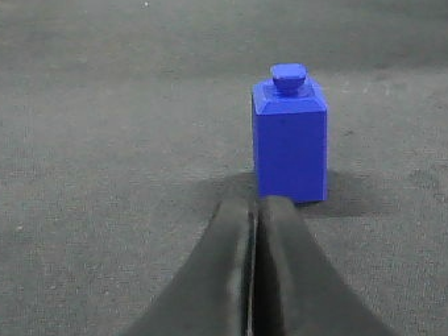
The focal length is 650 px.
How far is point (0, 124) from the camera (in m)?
0.572
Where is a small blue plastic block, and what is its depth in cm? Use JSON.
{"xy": [289, 102], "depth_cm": 42.1}
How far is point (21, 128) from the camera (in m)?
0.565
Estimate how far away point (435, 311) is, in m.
0.353
